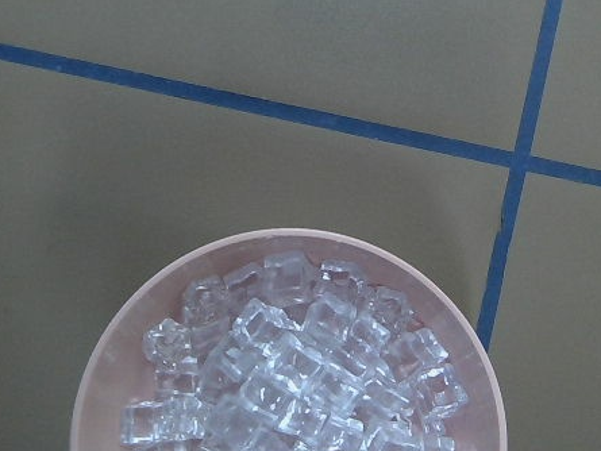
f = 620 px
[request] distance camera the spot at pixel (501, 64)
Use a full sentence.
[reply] The camera depth at the spot at pixel (501, 64) is 38.3 centimeters.
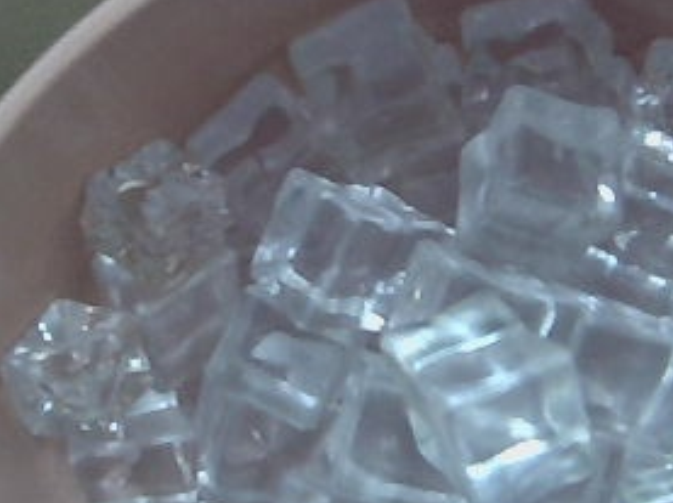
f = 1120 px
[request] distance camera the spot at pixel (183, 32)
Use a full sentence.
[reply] The camera depth at the spot at pixel (183, 32) is 16.4 centimeters.
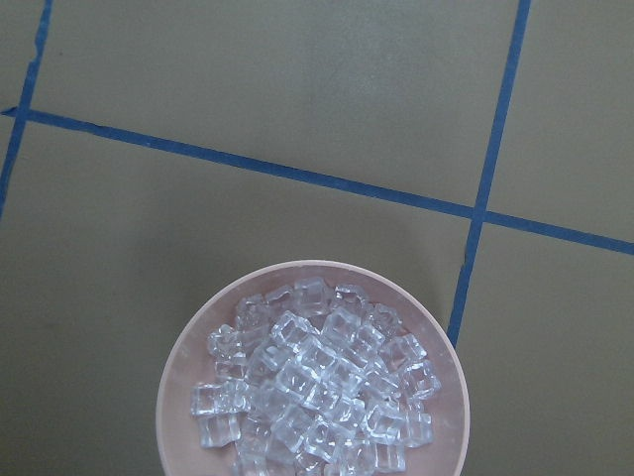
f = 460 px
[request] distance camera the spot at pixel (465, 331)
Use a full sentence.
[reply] The camera depth at the spot at pixel (465, 331) is 39.3 centimeters.
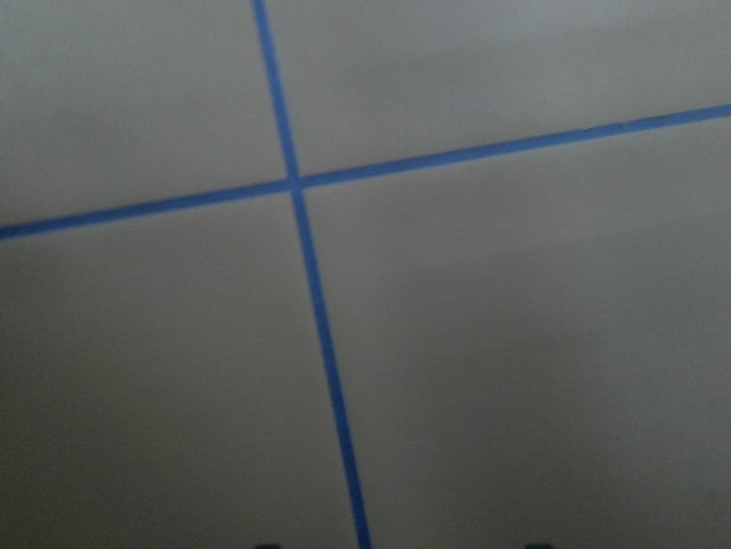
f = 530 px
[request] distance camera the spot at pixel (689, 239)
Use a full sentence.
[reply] The camera depth at the spot at pixel (689, 239) is 42.6 centimeters.
